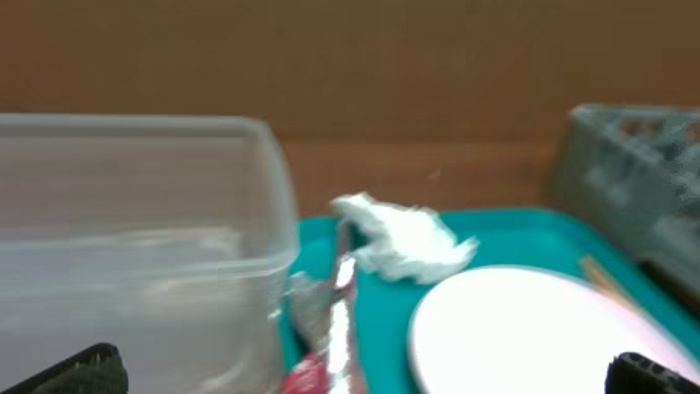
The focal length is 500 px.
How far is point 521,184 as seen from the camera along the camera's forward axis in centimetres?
58.7

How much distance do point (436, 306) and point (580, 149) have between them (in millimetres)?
273

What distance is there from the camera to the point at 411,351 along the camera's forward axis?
0.31 metres

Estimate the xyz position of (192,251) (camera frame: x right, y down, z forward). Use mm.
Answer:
(-122, 42, 394)

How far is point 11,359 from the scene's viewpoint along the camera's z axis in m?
0.23

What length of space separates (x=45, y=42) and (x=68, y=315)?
0.40 meters

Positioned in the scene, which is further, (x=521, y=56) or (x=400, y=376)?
(x=521, y=56)

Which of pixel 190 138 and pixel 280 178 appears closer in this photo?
pixel 280 178

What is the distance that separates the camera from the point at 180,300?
238 mm

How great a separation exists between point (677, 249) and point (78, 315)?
0.43 metres

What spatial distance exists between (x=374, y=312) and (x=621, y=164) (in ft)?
0.92

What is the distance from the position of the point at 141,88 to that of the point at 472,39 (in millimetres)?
395

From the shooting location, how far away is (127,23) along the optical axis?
52.2 centimetres

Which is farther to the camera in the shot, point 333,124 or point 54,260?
point 333,124

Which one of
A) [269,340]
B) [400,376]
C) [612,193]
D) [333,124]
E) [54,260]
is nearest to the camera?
[269,340]

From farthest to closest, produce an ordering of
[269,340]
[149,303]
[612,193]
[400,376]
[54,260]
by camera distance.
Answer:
[612,193]
[54,260]
[400,376]
[269,340]
[149,303]

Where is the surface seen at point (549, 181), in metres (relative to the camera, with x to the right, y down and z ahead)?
(0.227, -0.018, 0.563)

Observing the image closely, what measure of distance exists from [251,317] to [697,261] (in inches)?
13.70

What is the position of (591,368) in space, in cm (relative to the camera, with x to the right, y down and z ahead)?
(16.3, 11.6, 33.3)

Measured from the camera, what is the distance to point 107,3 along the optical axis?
50.9cm

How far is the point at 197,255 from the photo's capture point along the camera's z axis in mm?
391

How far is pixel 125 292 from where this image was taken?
227mm

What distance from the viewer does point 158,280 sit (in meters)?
0.23
